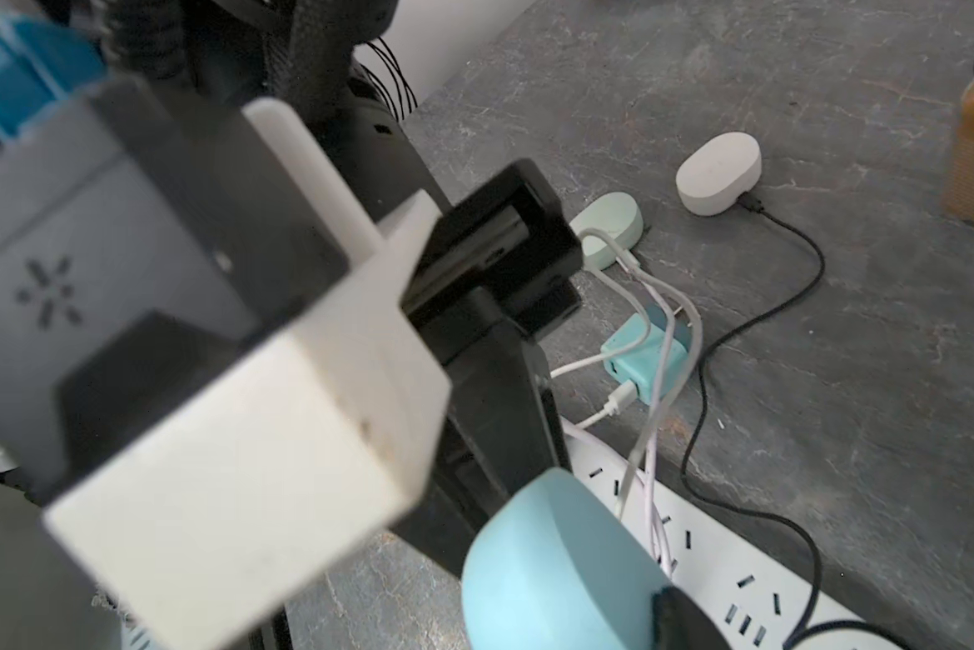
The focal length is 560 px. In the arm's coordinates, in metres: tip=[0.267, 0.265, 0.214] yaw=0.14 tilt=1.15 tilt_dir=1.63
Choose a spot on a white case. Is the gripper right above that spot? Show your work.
White case: at (720, 177)
Spot straight below the gripper: (530, 589)
Offset right in the picture ≈ 0.176 m
Offset up in the picture ≈ 0.300 m
Picture right, in the arm's axes = (cos(yaw), sin(yaw)) = (cos(0.14), sin(0.14)) = (0.990, 0.140)
Picture up, in the arm's axes = (-sin(yaw), cos(yaw)) = (-0.140, 0.990)
Move = offset right × picture right + offset up × picture up = 0.176 × (0.990, 0.140) + 0.300 × (-0.140, 0.990) = (0.132, 0.322) m
Goal = tip + move = (0.267, 0.265) + (0.132, 0.322) = (0.399, 0.587) m
Distance to move = √(0.132² + 0.322²) = 0.348 m
Lined up (within 0.02 m)? 0.348 ≥ 0.02, so no
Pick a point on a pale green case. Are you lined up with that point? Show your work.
Pale green case: at (609, 219)
Spot straight below the gripper: (530, 589)
Offset right in the picture ≈ 0.089 m
Offset up in the picture ≈ 0.261 m
Picture right, in the arm's axes = (cos(yaw), sin(yaw)) = (cos(0.14), sin(0.14)) = (0.990, 0.140)
Picture up, in the arm's axes = (-sin(yaw), cos(yaw)) = (-0.140, 0.990)
Move = offset right × picture right + offset up × picture up = 0.089 × (0.990, 0.140) + 0.261 × (-0.140, 0.990) = (0.052, 0.271) m
Goal = tip + move = (0.267, 0.265) + (0.052, 0.271) = (0.319, 0.536) m
Distance to move = √(0.052² + 0.271²) = 0.276 m
Lined up (within 0.02 m)? 0.276 ≥ 0.02, so no
